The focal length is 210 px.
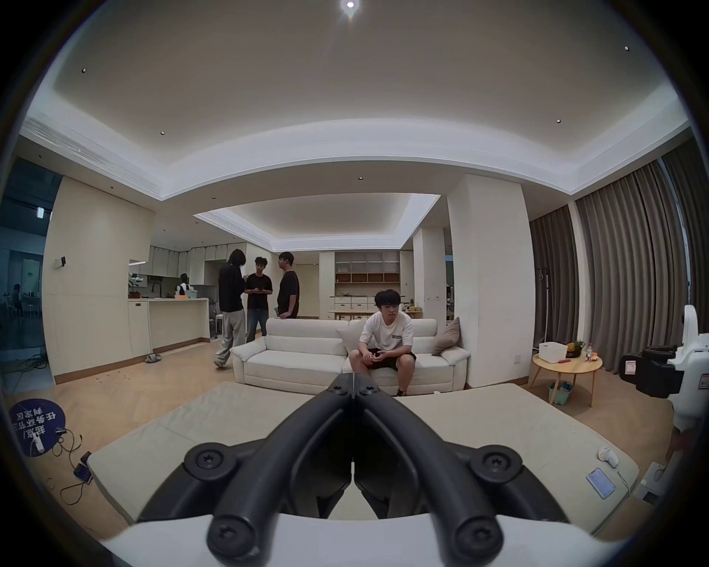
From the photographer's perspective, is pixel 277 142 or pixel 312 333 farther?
pixel 312 333

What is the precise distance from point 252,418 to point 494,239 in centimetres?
247.4

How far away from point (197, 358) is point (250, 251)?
3.12 m

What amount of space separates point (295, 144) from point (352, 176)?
721 millimetres

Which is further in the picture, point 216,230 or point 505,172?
point 216,230

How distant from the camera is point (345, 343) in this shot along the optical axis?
2.48 m

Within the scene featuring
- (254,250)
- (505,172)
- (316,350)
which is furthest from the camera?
(254,250)

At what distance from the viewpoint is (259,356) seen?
7.576ft

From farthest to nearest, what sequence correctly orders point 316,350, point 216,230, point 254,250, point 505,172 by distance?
point 254,250, point 216,230, point 316,350, point 505,172

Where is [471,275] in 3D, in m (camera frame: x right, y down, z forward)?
(1.216, -0.092, 1.963)

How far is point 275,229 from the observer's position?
16.667 feet

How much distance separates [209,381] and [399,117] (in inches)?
143.09

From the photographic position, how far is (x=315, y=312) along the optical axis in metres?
6.74

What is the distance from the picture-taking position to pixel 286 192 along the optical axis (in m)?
2.43

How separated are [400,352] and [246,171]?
7.955 ft

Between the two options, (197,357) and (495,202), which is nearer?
(495,202)

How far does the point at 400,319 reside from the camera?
6.321 ft

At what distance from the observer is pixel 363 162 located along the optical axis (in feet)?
6.09

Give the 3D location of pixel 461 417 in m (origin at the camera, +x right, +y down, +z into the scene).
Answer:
(0.530, 0.660, 0.814)

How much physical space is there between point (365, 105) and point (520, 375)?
322.1 cm

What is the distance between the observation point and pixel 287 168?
6.229 ft

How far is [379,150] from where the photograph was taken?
5.966 ft

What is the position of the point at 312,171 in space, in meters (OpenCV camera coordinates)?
(-0.448, -1.197, 1.988)
